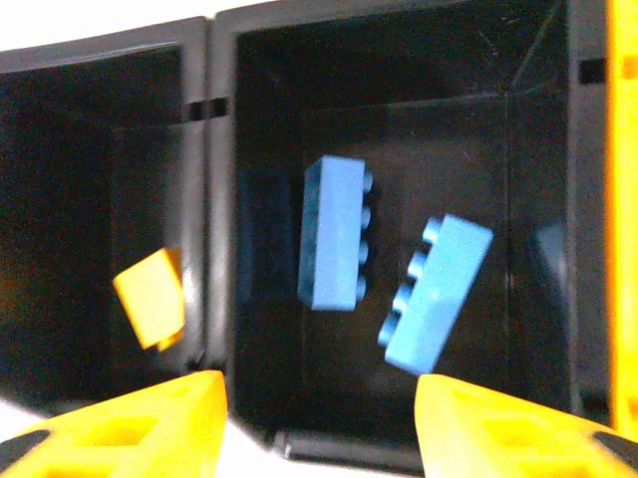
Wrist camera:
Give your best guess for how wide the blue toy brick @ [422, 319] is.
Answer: 20 millimeters
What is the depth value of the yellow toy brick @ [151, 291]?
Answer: 191 millimeters
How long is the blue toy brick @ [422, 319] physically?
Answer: 65 millimeters
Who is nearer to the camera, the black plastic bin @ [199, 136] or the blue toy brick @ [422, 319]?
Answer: the black plastic bin
